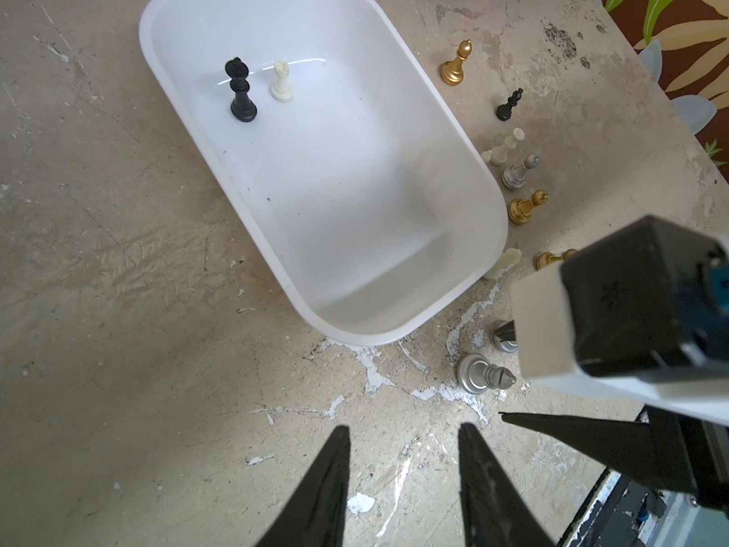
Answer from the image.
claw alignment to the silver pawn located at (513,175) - right by 10.7 centimetres; up by 2.6 centimetres
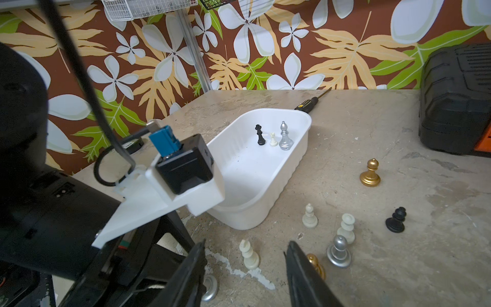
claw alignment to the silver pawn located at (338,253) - right by 10.1 centimetres; down by 8.7 centimetres
